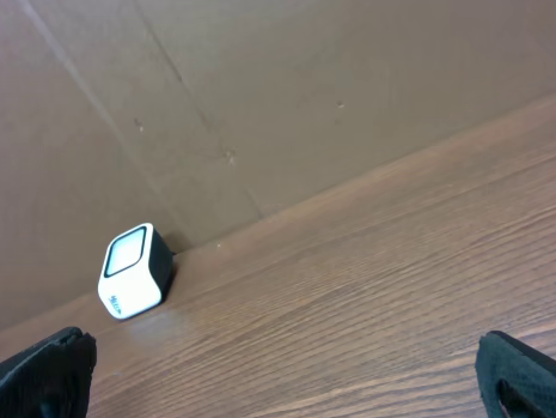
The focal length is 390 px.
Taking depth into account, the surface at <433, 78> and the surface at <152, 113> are 16.7 in apart.
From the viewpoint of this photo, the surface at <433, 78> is 21.5 in away.
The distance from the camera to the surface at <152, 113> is 24.0 in.
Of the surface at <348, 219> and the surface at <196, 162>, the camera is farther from the surface at <196, 162>.
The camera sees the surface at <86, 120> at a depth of 24.6 in.
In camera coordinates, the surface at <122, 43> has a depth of 22.2 in.
